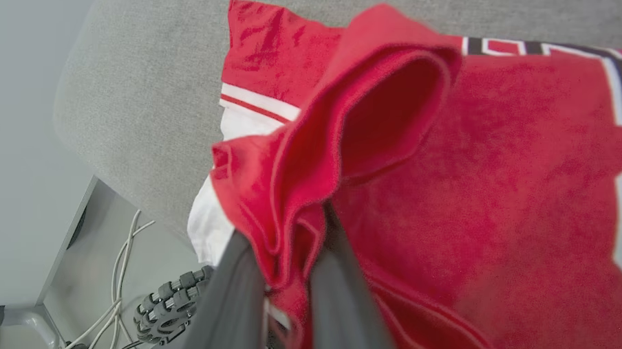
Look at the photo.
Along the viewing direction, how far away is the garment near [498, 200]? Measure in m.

0.142 m.

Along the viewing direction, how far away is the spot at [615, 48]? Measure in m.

0.140 m.

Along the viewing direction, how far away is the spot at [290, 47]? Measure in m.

0.200 m.

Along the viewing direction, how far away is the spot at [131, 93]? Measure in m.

0.336 m.

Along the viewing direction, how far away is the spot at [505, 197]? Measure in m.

0.141 m.

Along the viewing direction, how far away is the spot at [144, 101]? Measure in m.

0.321 m.

